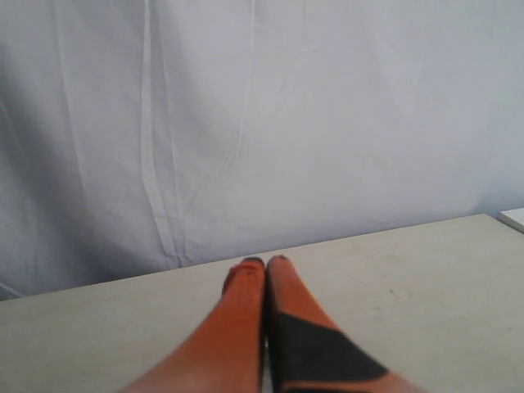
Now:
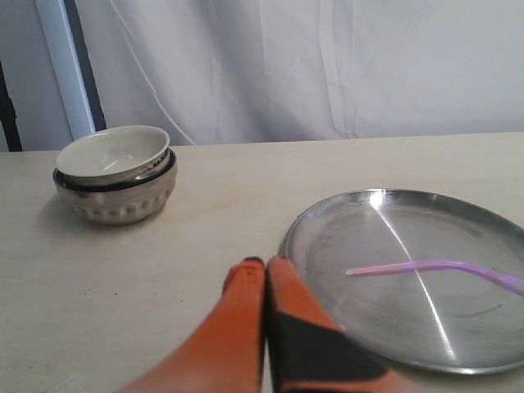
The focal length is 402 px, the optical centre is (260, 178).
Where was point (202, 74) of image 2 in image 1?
[14, 216]
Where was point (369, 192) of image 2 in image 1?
hidden
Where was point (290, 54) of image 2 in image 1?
[114, 193]
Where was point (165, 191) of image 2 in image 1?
out of view
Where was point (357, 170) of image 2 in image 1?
[183, 315]
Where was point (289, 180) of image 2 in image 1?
[114, 341]
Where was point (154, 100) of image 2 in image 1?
out of view
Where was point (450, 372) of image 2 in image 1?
out of view
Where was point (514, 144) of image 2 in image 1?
[314, 261]
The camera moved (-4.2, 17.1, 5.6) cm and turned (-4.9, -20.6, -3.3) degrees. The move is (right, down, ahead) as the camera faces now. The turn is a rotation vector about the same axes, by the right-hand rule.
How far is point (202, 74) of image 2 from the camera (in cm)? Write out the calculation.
In image 1: (14, 216)
Lens distortion: small
Without the rotation = (14, 216) rotated by (4.9, 20.6, 3.3) degrees = (183, 170)
Parallax in y = 170 - 74 = 96 px
Pixels from centre = 170 - 178 = -8 px
Depth = (focal length * move down - pixels from centre * move ahead) / parallax = (402 * 17.1 - (-8) * 5.6) / 96 = (6874.2 - (-44.8)) / 96 = 6919 / 96 = 72.1 cm
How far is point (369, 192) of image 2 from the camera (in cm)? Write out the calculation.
In image 1: hidden, so can't triangulate
Depth by eye ~ 51.3 cm
